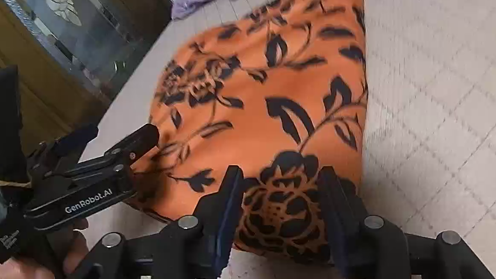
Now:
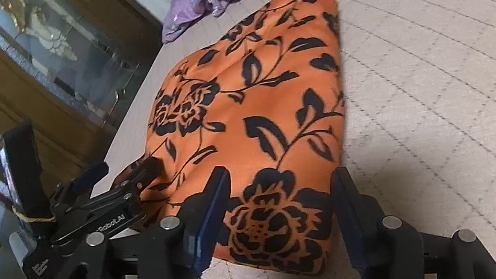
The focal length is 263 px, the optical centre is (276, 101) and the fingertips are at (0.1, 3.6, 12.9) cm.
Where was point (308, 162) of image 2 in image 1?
[333, 149]
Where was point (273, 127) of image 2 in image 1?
[298, 109]
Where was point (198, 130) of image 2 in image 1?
[212, 103]
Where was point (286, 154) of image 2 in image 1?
[310, 137]
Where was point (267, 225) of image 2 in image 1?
[284, 208]
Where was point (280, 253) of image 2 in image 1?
[297, 239]
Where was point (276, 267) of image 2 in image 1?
[289, 254]
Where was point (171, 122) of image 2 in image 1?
[181, 92]
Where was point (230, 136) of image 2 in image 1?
[249, 113]
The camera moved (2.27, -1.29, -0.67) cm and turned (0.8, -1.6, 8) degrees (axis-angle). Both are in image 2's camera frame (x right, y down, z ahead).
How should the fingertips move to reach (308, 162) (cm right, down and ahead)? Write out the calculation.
In image 1: (333, 149)
Lens distortion: small
Without the rotation = (333, 149) rotated by (-0.8, 1.6, -8) degrees = (347, 144)
Parallax in x = 347 - 308 = 39 px
Pixels from centre = 347 - 276 = 71 px
Depth = (focal length · move right - pixels from centre · move ahead) / parallax = (263 · 2.27 - 71 · (-0.67)) / 39 = (597.01 - (-47.57)) / 39 = 644.58 / 39 = 16.5 cm
Right of the camera ≈ 2.0 cm
Down from the camera ≈ 4.0 cm
Offset = (right, down, depth) - fingertips = (2.0, 4.0, 16.5) - (0.1, 3.6, 12.9) = (1.9, 0.4, 3.6) cm
Would closing now pinch that exact spot? no
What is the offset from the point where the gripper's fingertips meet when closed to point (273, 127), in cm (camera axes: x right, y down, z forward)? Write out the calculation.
In image 1: (298, 109)
Lens distortion: small
Without the rotation = (298, 109) rotated by (-0.8, 1.6, -8) degrees = (307, 109)
Parallax in x = 307 - 273 = 34 px
Pixels from centre = 307 - 276 = 31 px
Depth = (focal length · move right - pixels from centre · move ahead) / parallax = (263 · 2.27 - 31 · (-0.67)) / 34 = (597.01 - (-20.77)) / 34 = 617.78 / 34 = 18.2 cm
Right of the camera = (x - centre x) · depth / focal length = (273 - 276) · 18.2 / 263 = -0.2 cm
Down from the camera = (y - centre y) · depth / focal length = (127 - 101) · 18.2 / 263 = 1.8 cm
Offset = (right, down, depth) - fingertips = (-0.2, 1.8, 18.2) - (0.1, 3.6, 12.9) = (-0.3, -1.8, 5.3) cm
Would closing now pinch that exact spot? no
